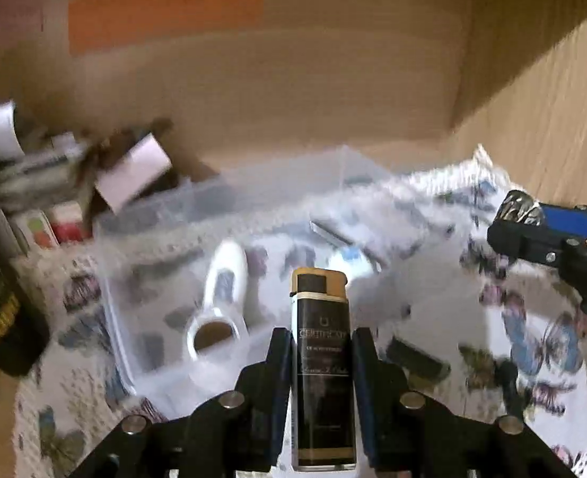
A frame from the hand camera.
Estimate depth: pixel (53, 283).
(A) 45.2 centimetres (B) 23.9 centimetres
(B)
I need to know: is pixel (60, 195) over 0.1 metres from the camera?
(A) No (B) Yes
(B)
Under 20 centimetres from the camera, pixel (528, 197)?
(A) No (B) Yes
(B)
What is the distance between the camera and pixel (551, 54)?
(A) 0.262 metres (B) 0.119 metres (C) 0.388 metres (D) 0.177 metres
(A)
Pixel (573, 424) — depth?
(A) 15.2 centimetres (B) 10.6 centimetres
(A)
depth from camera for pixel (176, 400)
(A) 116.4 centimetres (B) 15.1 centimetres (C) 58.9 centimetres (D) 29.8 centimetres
(B)
